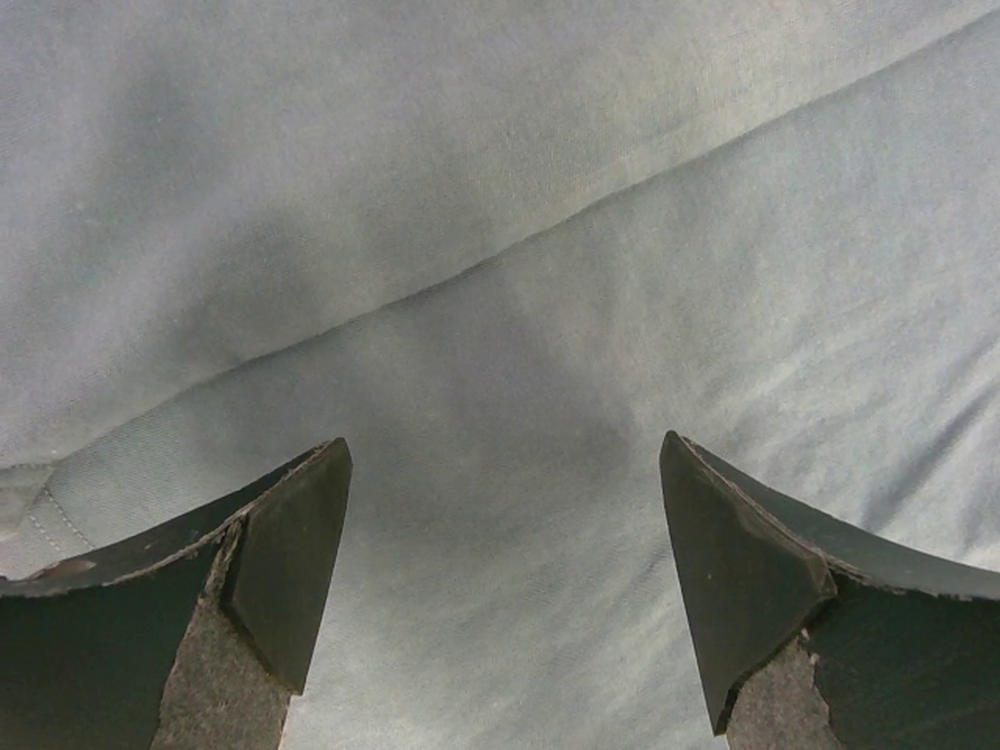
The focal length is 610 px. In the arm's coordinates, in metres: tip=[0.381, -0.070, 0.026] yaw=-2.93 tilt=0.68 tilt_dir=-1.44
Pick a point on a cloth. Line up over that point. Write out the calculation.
Cloth: pixel (741, 217)
Going straight down, the gripper lands at: (498, 436)
Error right in the picture ≈ 0.062 m
Error up in the picture ≈ 0.057 m
Picture right, in the arm's axes = (cos(yaw), sin(yaw)) = (cos(-2.93), sin(-2.93)) = (-0.978, -0.210)
Picture up, in the arm's axes = (-sin(yaw), cos(yaw)) = (0.210, -0.978)
Move = error right · picture right + error up · picture up = 0.062 · (-0.978, -0.210) + 0.057 · (0.210, -0.978) = (-0.049, -0.069) m
New position = tip + move = (0.381, -0.070) + (-0.049, -0.069) = (0.332, -0.139) m
Distance to move = √((-0.049)² + (-0.069)²) = 0.085 m
Lined up already (within 0.02 m)? 0.085 ≥ 0.02, so no
